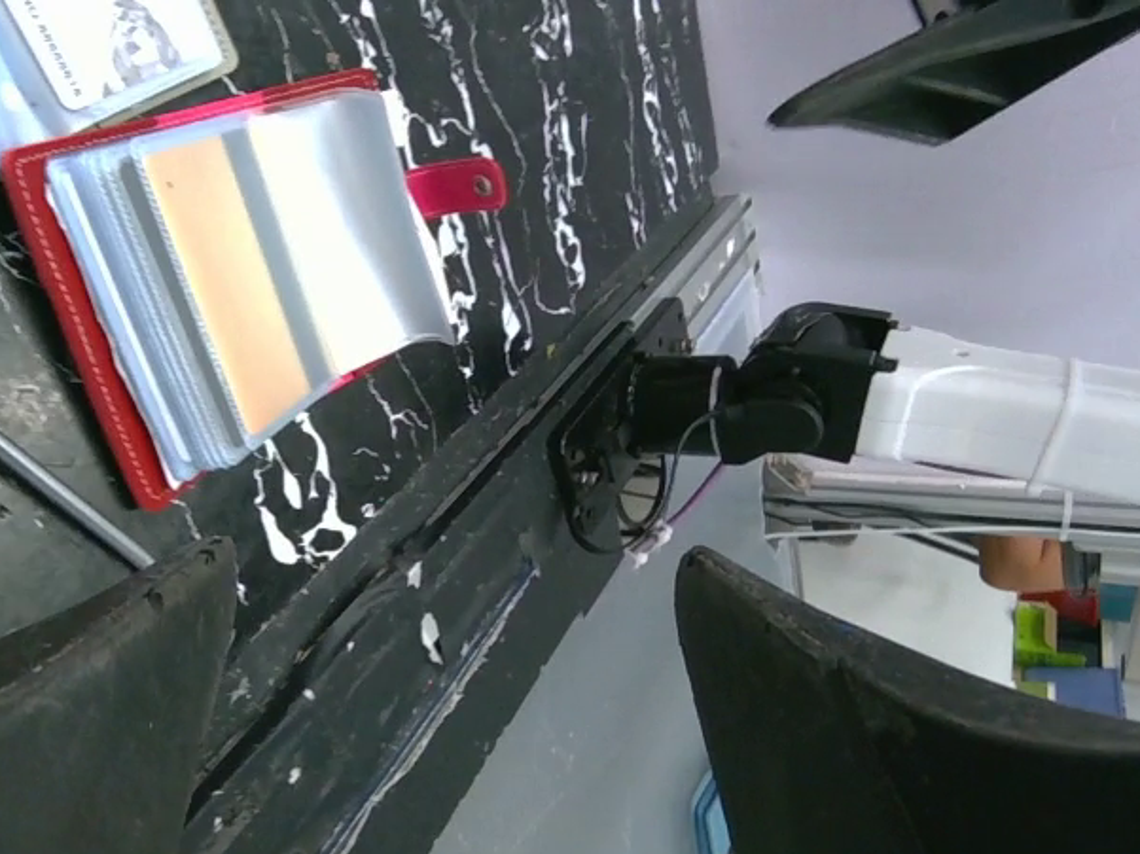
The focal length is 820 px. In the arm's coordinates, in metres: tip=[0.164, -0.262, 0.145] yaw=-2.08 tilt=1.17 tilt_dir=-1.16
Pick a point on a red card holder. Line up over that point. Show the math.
Red card holder: at (453, 188)
Spot straight below the gripper: (64, 512)
Offset right in the picture ≈ 0.154 m
Offset up in the picture ≈ 0.119 m
Picture right, in the arm's axes = (cos(yaw), sin(yaw)) = (cos(-2.08), sin(-2.08)) = (-0.487, -0.873)
Picture up, in the arm's axes = (-sin(yaw), cos(yaw)) = (0.873, -0.487)
Move = offset right · picture right + offset up · picture up = 0.154 · (-0.487, -0.873) + 0.119 · (0.873, -0.487) = (0.029, -0.192) m
New position = tip + move = (0.164, -0.262) + (0.029, -0.192) = (0.193, -0.454) m
Length of the move = √(0.029² + (-0.192)²) = 0.194 m
Already lined up (within 0.02 m)? 0.194 ≥ 0.02, so no
